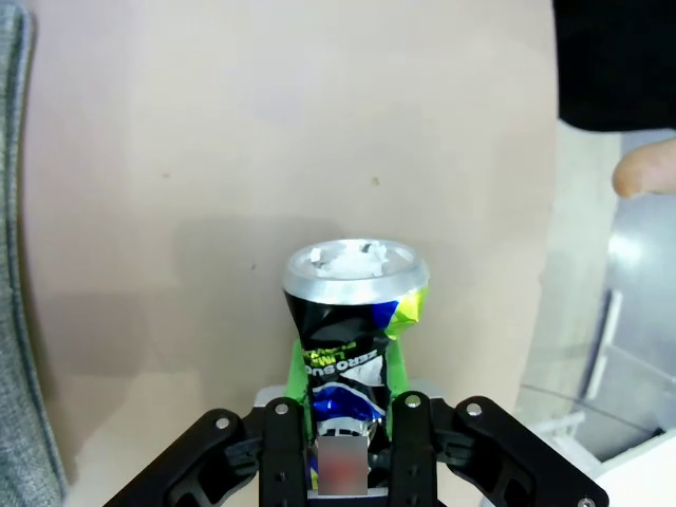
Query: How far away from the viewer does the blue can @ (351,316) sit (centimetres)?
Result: About 11.0 centimeters
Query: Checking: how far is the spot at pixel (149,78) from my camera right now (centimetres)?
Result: About 13.4 centimeters
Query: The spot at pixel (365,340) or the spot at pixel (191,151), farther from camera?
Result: The spot at pixel (191,151)
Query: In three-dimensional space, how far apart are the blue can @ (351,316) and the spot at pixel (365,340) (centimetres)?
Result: About 1.0 centimeters
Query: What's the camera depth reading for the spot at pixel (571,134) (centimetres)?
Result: About 114.6 centimeters
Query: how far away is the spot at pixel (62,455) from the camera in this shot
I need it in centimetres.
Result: About 15.9 centimeters
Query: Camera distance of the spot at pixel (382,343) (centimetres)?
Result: About 11.7 centimeters
